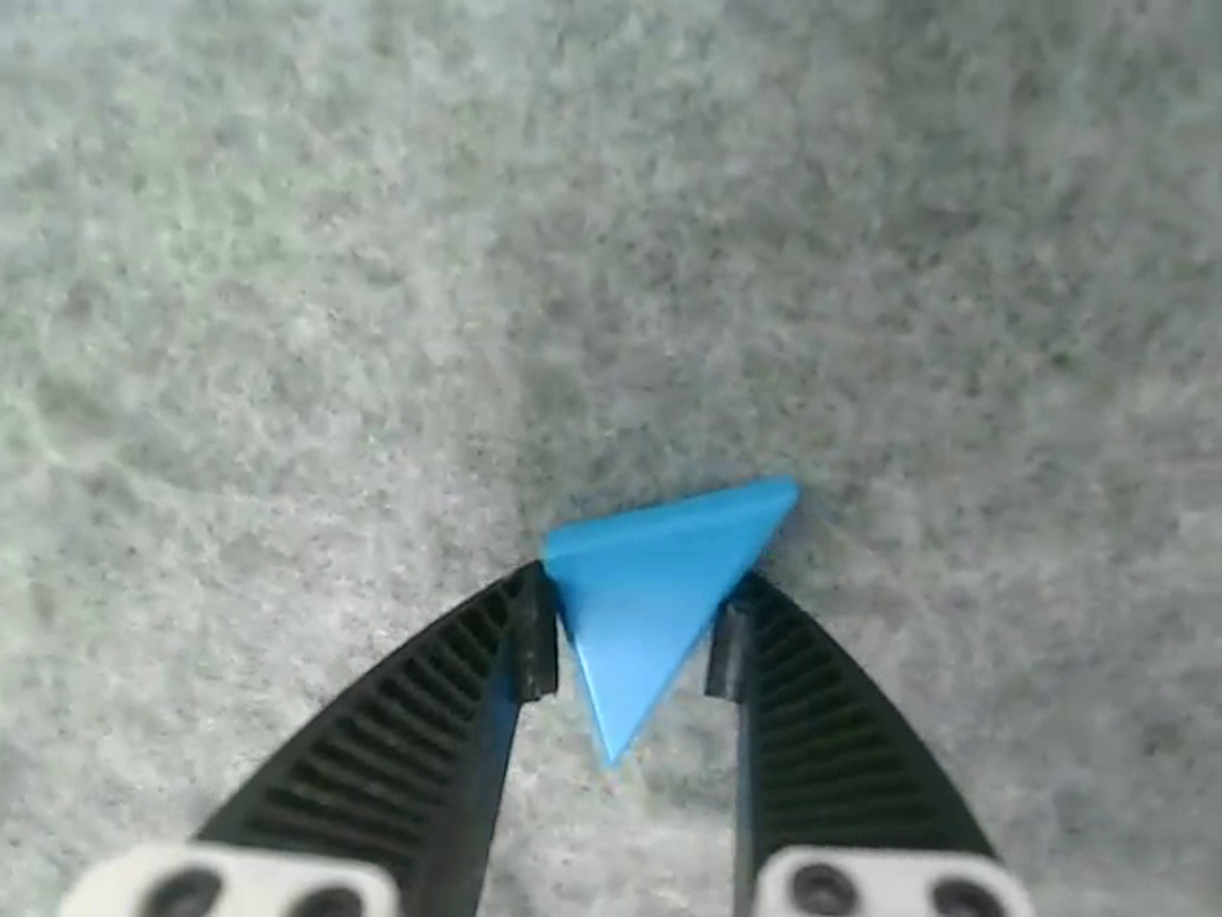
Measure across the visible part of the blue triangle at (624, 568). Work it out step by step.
Physical size ≈ 2.4 cm
Edge pixels: (565, 527), (709, 627)
Size in the image = sqrt((709 - 565)^2 + (627 - 527)^2) = 175 px
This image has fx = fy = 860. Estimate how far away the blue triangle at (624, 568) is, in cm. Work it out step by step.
Distance = focal length * physical size / size in the image = 860 * 2.4 / 175 = 11.8 cm
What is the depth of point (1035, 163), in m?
0.10
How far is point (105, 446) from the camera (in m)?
0.13
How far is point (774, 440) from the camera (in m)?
0.11
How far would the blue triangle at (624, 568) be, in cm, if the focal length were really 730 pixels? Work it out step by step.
Distance = focal length * physical size / size in the image = 730 * 2.4 / 175 = 10.0 cm
